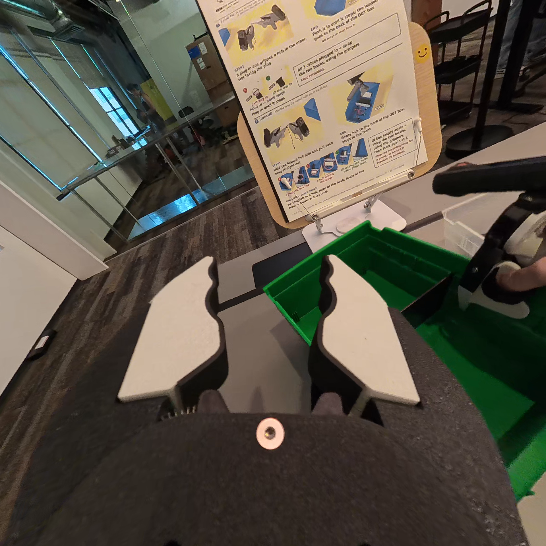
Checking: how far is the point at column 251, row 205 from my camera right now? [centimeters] Approximately 253.8 centimeters.
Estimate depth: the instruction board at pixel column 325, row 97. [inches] Approximately 15.2 inches.
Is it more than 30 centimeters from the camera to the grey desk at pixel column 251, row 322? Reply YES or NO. YES.
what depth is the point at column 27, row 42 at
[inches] Approximately 152.9 inches.
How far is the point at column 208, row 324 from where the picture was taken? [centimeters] Approximately 8.1 centimeters.
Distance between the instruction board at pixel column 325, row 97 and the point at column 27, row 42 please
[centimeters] Approximately 658.4 centimeters.
